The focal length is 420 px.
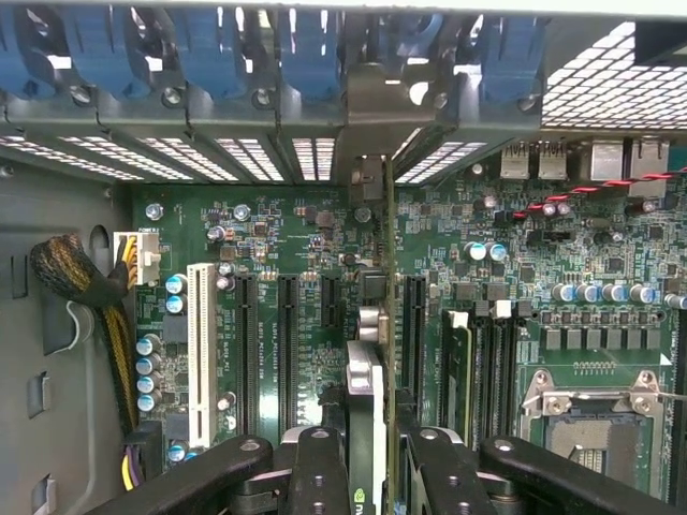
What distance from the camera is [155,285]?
0.20m

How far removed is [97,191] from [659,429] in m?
0.30

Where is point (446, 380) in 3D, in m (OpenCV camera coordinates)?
(0.051, 0.058, 0.209)

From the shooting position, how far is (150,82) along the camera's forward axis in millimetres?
93

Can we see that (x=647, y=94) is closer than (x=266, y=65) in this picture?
No

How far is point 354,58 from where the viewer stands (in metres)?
0.10

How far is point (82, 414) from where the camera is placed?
0.17m

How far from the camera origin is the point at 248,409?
0.679 feet

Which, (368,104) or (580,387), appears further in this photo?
(580,387)

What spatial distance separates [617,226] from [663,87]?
102mm

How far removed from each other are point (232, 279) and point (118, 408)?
0.273 feet

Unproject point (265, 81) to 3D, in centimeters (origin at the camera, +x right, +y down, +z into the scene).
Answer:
(-1.7, -4.1, 9.5)

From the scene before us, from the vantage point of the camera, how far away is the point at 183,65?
8.4 cm

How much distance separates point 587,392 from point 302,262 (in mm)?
160

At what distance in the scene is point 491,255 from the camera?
8.02 inches

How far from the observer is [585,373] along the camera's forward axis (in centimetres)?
21.6

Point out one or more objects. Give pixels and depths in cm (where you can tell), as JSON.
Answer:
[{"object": "motherboard", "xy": [291, 248], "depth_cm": 20.8}, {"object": "gpu", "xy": [366, 397]}]

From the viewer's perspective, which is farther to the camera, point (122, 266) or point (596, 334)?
point (596, 334)
